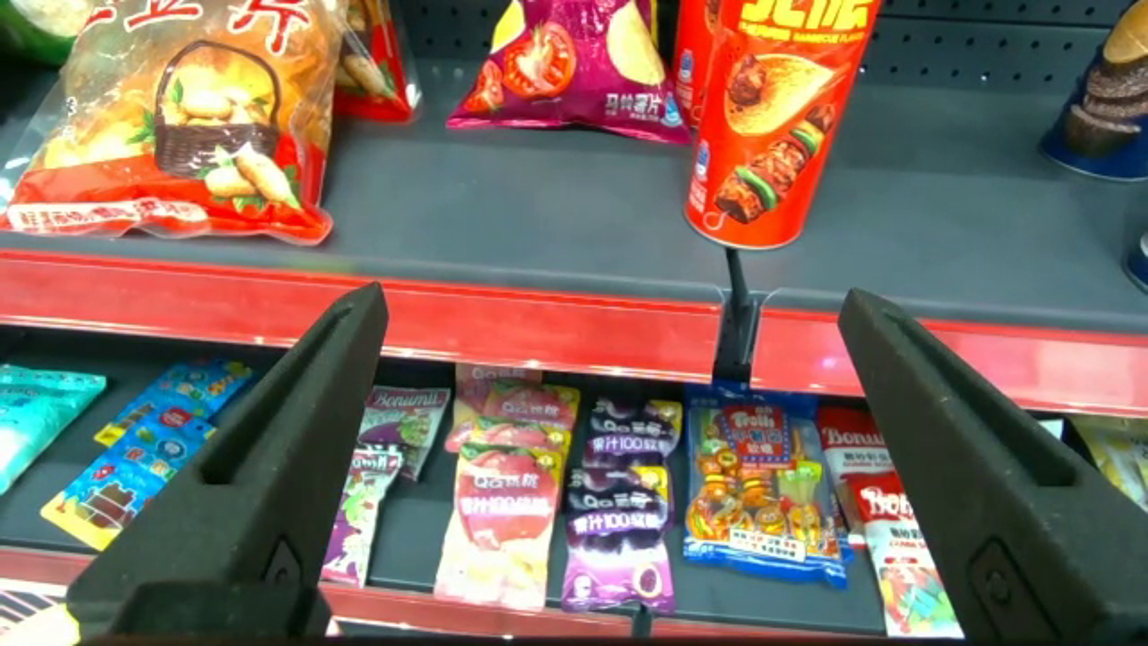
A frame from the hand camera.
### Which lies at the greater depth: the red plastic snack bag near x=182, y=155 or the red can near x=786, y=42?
the red plastic snack bag

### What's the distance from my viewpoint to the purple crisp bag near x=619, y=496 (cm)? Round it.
65 cm

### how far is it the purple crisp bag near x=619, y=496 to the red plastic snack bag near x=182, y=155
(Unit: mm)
509 mm

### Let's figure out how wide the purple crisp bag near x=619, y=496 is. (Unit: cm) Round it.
10 cm

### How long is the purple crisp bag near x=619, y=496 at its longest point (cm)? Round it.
14 cm

